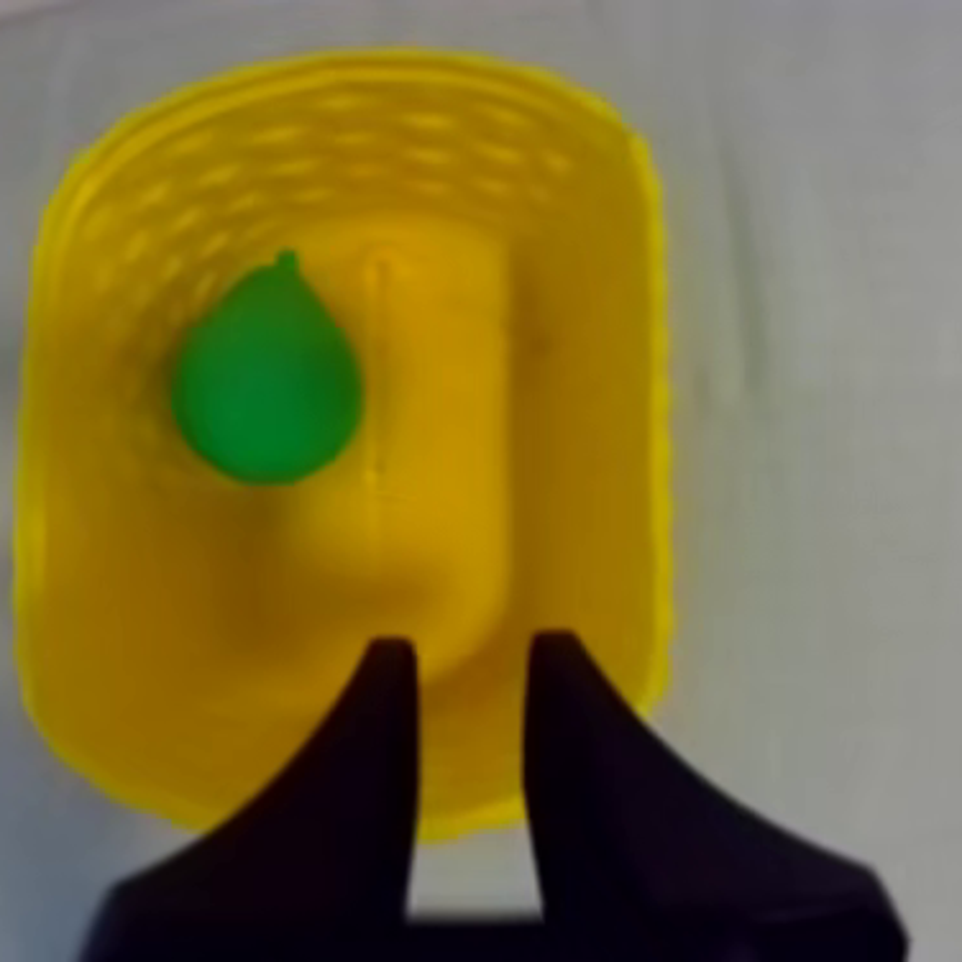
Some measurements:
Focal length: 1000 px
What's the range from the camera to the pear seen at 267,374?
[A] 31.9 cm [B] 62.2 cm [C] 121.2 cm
[A]
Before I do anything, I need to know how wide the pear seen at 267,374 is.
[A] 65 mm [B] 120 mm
[A]
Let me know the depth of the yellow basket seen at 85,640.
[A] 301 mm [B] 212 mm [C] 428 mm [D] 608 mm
[A]
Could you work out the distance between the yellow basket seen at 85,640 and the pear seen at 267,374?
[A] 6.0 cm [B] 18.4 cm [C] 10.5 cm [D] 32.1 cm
[C]
